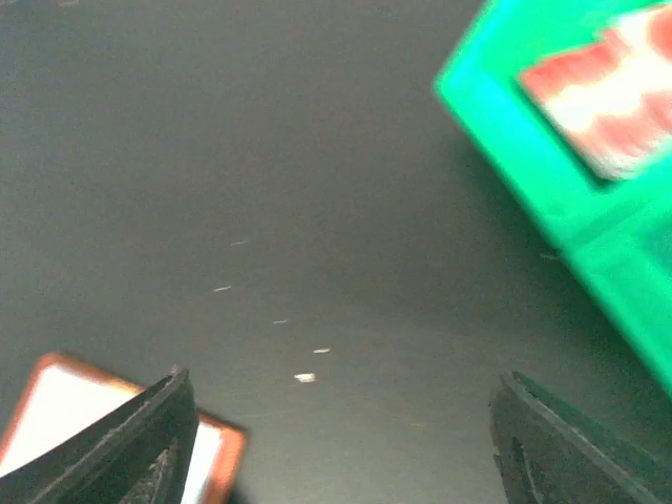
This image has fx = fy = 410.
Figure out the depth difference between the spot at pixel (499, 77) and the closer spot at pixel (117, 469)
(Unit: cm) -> approximately 16.2 centimetres
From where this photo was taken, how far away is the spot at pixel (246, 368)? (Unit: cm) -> approximately 24.9 centimetres
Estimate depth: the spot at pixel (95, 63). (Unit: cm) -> approximately 37.1 centimetres
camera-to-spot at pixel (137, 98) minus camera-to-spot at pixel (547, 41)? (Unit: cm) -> approximately 10.1 centimetres
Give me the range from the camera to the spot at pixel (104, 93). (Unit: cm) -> approximately 35.5 centimetres
